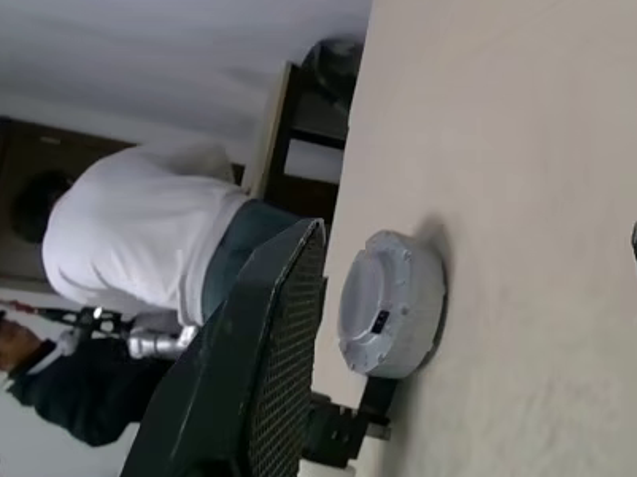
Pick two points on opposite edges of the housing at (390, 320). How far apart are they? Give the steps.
Physical size ≈ 8.6 cm
Edges: (376, 377), (411, 237)
Size in pixels = √((411 − 376)² + (377 − 237)²) = 144 px
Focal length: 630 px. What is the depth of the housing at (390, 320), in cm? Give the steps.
Distance = focal length × physical size / size in pixels = 630 × 8.6 / 144 = 37.6 cm
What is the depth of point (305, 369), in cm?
9.0
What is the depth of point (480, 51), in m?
0.41
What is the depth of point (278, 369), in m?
0.07
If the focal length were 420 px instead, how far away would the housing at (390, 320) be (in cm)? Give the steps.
Distance = focal length × physical size / size in pixels = 420 × 8.6 / 144 = 25.1 cm
